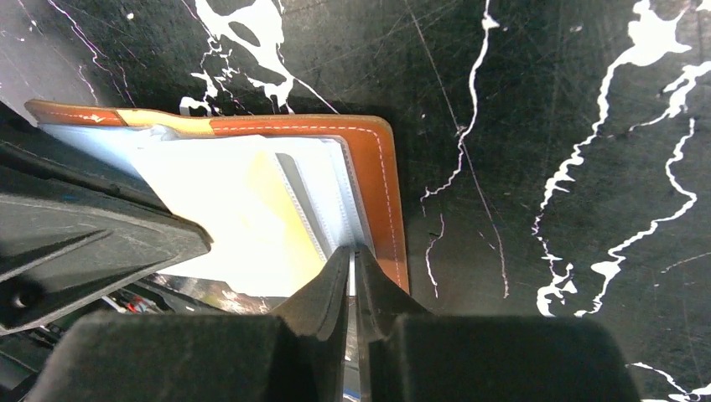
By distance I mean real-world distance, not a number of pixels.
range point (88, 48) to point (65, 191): 5.3 cm
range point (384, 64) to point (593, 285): 9.6 cm
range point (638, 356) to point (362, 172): 12.4 cm
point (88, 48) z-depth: 13.2 cm
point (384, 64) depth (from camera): 9.1 cm
